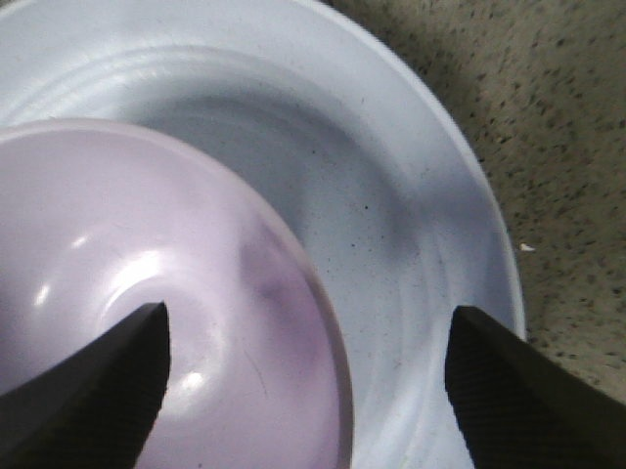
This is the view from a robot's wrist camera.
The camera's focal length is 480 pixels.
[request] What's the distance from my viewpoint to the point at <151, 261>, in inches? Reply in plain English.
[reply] The estimated depth of the point at <151, 261> from the camera is 6.5 in.
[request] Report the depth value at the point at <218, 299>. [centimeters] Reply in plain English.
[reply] The point at <218, 299> lies at roughly 15.9 cm from the camera.
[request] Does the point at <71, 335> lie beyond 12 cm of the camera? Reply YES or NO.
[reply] YES.
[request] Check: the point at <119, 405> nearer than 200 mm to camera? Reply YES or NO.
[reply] YES.
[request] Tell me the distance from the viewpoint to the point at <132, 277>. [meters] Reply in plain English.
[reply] Seen from the camera, the point at <132, 277> lies at a depth of 0.166 m.
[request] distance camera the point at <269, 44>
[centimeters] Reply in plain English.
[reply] From the lens, the point at <269, 44> is about 15.9 cm away.
